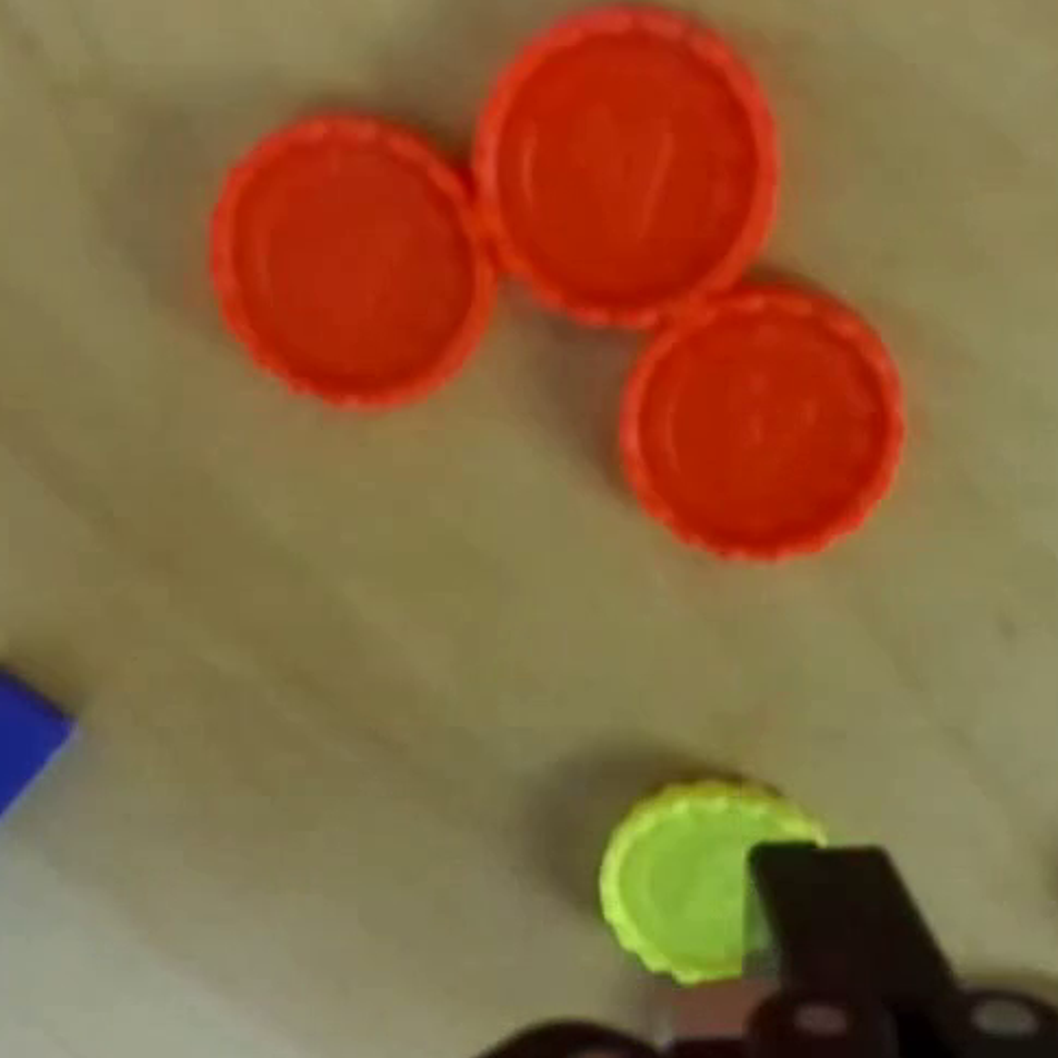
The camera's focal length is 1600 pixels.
<question>To drag the red circle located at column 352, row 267 toward the middle of the image, which side of it do you hold, left or right?</question>
<answer>right</answer>
<question>Picture a shutter sliding up over the image from the bottom. Which gets covered first: the red disc located at column 760, row 413 or the yellow disc located at column 672, row 867?</question>
<answer>the yellow disc</answer>
<question>Name the side of the red circle where the yellow disc located at column 672, row 867 is, right or left.</question>
<answer>right</answer>
